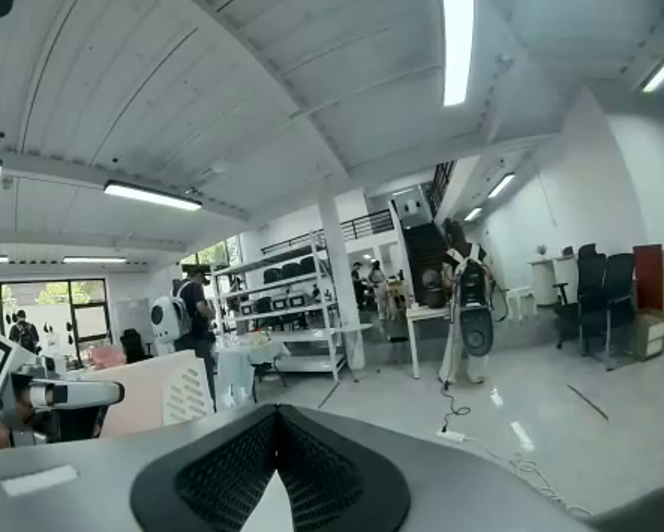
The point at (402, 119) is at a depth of 247 centimetres.
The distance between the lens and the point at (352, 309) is 326 centimetres.
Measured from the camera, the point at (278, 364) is 287 centimetres away.
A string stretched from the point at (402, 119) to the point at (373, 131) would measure 35 centimetres.
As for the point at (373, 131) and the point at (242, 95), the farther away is the point at (373, 131).
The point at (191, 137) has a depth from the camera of 184 centimetres.
